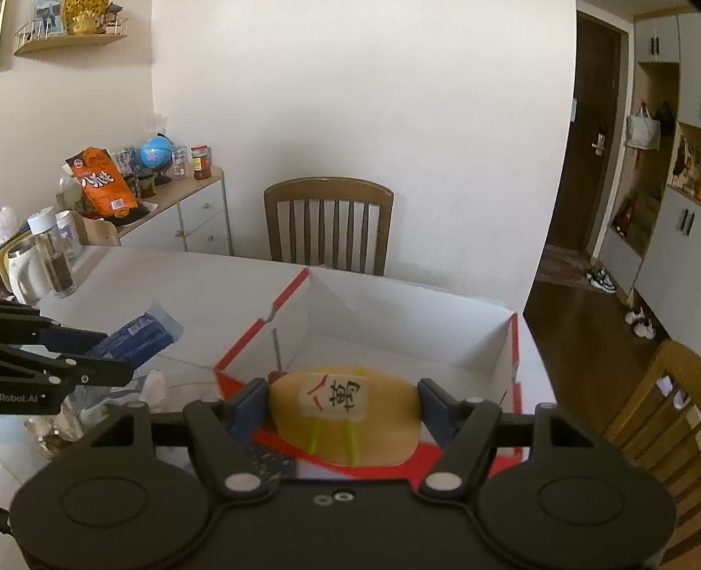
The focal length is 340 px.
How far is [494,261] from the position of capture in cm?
117.8

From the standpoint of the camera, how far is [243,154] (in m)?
1.143

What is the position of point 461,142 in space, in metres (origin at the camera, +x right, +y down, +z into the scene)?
(0.357, -0.466, 0.996)

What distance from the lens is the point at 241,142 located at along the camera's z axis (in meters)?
1.121

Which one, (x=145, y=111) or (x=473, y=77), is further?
(x=145, y=111)

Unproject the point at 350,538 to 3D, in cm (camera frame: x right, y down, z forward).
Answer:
(0.0, 3.9, 4.2)

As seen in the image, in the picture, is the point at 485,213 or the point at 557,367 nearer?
the point at 485,213

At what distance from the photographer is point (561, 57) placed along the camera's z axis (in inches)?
29.93

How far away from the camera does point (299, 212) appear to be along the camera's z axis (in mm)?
1165

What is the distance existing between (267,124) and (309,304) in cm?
89.8

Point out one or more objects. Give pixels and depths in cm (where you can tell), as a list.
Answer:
- low sideboard (188, 212): 102.8 cm
- packet (140, 338)

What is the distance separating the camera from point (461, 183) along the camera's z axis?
1065mm

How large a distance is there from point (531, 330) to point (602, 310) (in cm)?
71.3

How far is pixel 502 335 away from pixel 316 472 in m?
0.263

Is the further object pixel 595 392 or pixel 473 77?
pixel 595 392

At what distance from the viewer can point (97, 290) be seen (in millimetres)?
544

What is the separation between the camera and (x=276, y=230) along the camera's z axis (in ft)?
3.733

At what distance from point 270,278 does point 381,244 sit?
2.069 feet
